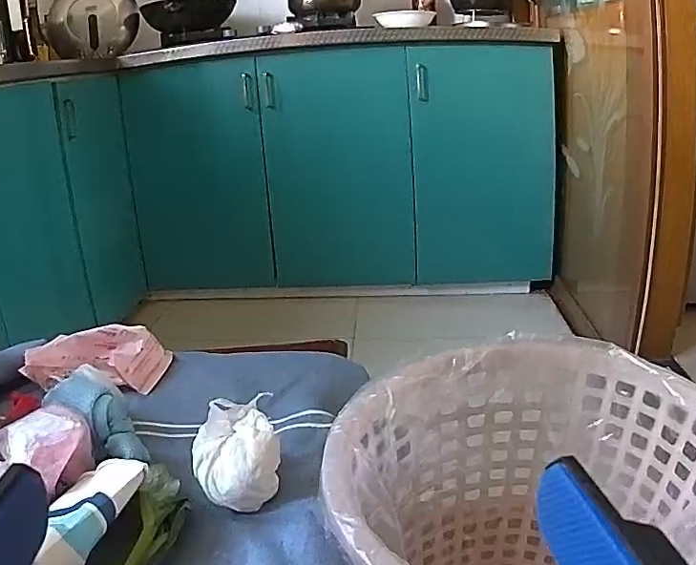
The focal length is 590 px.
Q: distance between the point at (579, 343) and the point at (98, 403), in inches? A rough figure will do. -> 14 inches
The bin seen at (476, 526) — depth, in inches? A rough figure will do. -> 18 inches
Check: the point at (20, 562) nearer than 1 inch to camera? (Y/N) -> N
